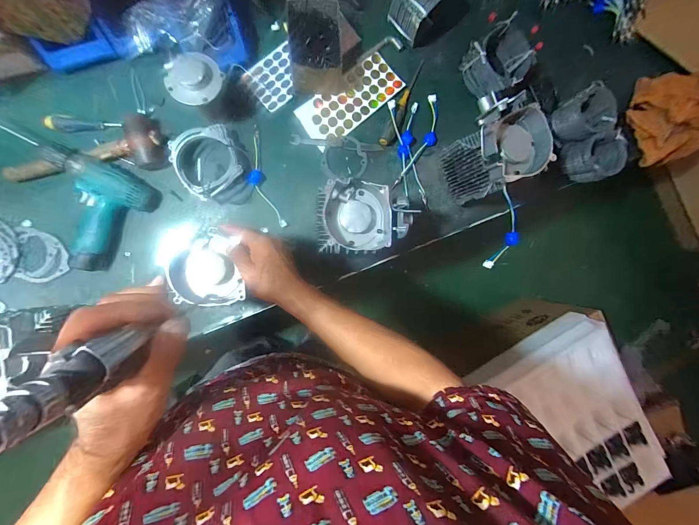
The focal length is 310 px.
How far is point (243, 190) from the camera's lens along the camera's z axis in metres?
0.65

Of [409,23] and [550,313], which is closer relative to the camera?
[409,23]

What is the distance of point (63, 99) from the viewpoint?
0.60 m

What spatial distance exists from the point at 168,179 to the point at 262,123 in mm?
229

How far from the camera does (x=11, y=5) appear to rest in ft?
1.61

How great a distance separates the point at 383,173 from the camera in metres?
0.69

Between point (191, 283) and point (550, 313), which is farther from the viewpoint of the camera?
point (550, 313)

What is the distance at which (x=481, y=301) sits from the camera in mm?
1554

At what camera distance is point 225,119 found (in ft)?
2.13

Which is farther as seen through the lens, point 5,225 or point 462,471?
point 5,225

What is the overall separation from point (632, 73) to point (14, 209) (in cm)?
135.3

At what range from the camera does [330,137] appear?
67.6 centimetres

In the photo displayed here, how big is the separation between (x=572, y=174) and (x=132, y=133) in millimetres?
939

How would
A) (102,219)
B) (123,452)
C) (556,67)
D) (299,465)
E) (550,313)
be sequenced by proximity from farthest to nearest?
(550,313) > (556,67) > (102,219) > (123,452) > (299,465)

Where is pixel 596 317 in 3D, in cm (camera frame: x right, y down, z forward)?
(90.9, 20.2, 112.9)

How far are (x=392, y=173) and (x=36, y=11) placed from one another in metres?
0.67

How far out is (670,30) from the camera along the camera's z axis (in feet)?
1.99

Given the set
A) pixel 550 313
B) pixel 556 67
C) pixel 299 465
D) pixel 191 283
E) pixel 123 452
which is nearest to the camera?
pixel 299 465

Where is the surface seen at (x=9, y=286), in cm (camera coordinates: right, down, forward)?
(-67.1, 4.8, 60.6)

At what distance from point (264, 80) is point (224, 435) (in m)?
0.67

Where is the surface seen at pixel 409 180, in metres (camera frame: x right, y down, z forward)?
(0.137, -0.187, 0.701)

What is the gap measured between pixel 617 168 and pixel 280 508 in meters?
0.87

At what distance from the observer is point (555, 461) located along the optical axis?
251 mm
